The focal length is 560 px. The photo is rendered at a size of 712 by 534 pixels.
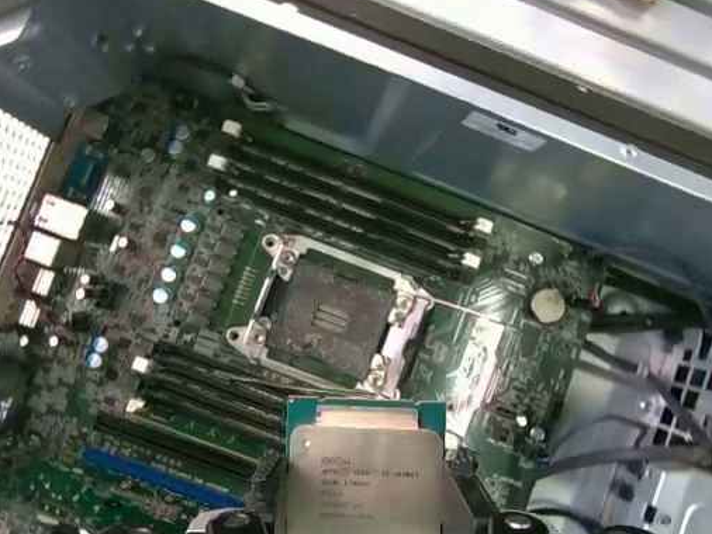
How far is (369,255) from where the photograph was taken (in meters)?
0.317

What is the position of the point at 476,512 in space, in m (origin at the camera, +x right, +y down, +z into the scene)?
(0.025, 0.052, 0.118)

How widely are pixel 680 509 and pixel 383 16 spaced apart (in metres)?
0.238

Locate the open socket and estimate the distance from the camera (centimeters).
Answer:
[327, 323], 31.2 centimeters

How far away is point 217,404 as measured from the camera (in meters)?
0.304

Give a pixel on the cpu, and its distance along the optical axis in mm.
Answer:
[358, 500], 153 mm

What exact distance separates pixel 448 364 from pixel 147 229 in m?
0.186

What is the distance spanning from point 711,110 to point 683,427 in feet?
0.654

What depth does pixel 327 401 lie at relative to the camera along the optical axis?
160 millimetres

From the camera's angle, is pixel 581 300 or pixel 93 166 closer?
pixel 93 166

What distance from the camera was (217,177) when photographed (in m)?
0.304

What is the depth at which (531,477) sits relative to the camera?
0.310 metres

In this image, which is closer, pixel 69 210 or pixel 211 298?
pixel 69 210

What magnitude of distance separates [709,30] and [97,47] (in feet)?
1.205

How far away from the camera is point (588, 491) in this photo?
34.0 centimetres

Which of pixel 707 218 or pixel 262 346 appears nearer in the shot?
pixel 707 218

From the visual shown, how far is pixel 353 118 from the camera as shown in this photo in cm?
25.0

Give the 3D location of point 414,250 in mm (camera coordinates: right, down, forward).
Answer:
(33, -9, 319)

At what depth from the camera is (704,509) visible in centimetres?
24.8

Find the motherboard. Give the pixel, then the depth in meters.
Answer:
(481, 346), 0.323 meters
